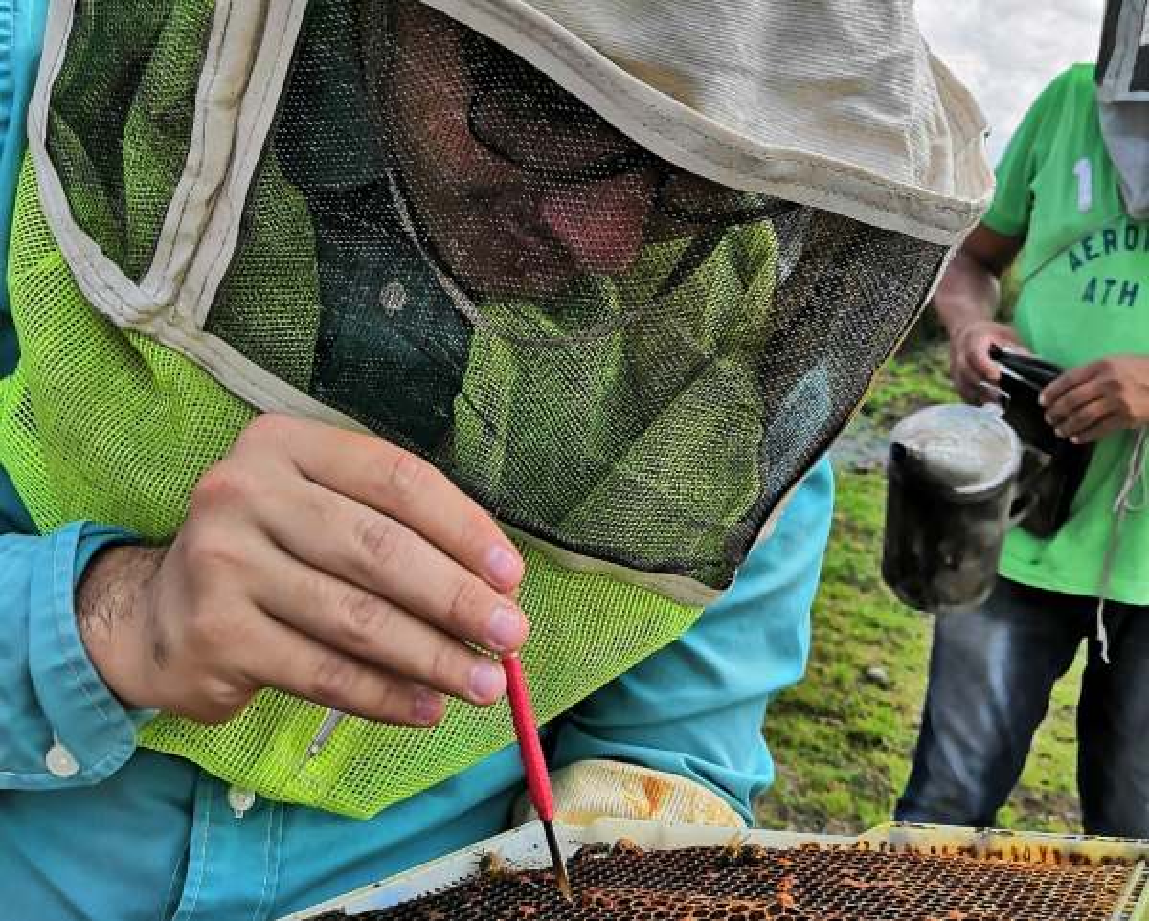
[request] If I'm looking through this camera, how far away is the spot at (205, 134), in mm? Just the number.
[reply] 766
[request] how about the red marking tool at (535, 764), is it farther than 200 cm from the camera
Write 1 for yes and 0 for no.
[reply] 0
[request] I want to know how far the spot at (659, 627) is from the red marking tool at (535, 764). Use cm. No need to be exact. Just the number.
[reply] 12
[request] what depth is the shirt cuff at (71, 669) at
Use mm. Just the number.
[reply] 799
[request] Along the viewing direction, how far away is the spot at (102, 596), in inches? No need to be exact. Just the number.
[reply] 32
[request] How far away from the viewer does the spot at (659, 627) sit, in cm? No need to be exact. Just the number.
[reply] 91
